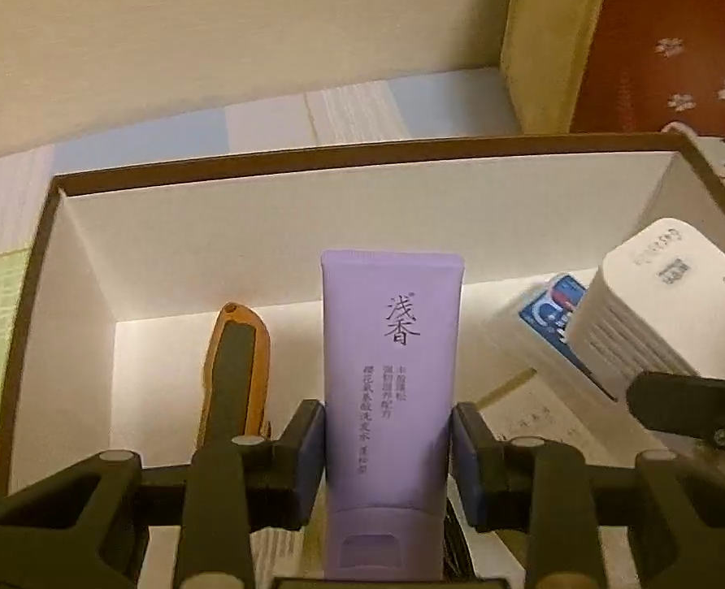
Comparing how far the spot at pixel <41, 225> and the purple tube at <389, 370> are from the camera, the farther is the spot at pixel <41, 225>.
As the crow flies, the open white box at <83, 272> to the orange utility knife at <233, 370> is 3.7 in.
The orange utility knife at <233, 370> appears at a camera distance of 12.3 in.
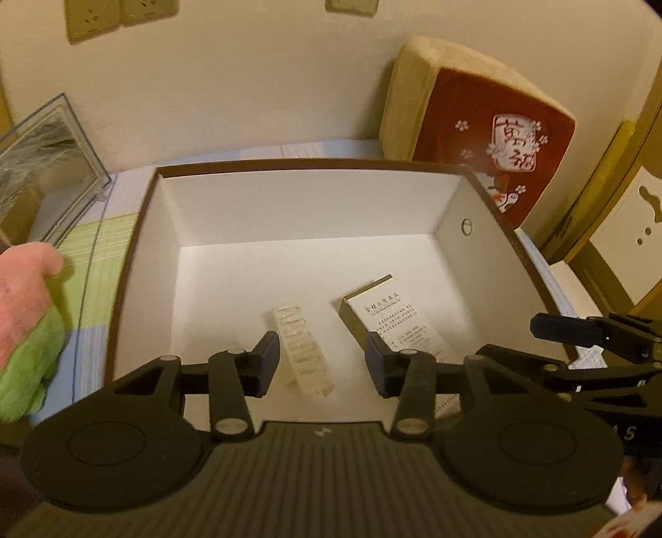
Comparing how far the spot at pixel <385, 213> and the pale toothed hair clip at <299, 346> are from the camera, the farther is the spot at pixel <385, 213>.
As the crow flies, the carton at <391, 318> to the pale toothed hair clip at <299, 346> is 3.6 in.
The carton at <391, 318> appears at a camera distance of 11.0 in.
